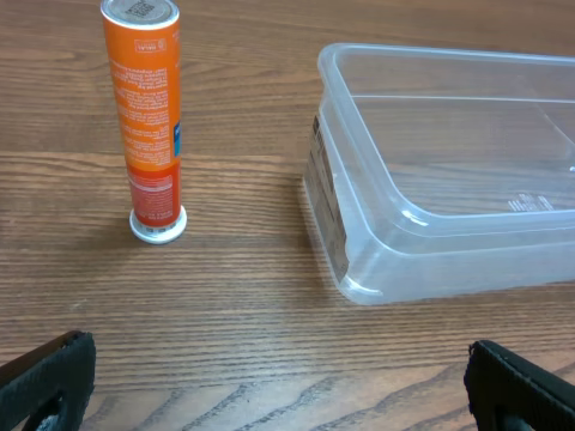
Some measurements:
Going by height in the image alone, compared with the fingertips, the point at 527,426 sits lower.
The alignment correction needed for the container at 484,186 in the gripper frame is 17 centimetres right and 5 centimetres down.
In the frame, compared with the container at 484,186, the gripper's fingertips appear lower.
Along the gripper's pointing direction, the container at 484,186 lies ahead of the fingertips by 23 centimetres.
